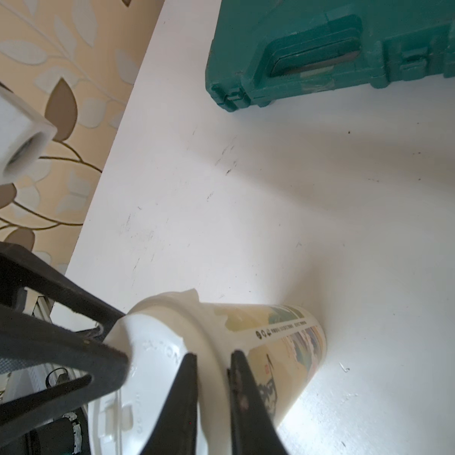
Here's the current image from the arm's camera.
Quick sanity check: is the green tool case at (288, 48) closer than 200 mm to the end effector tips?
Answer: No.
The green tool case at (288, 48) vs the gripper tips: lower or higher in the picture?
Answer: Higher.
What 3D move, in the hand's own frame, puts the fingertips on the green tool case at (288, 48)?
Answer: 78 mm to the right, 121 mm up, 247 mm forward.
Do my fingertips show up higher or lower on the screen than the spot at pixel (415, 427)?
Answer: Higher.
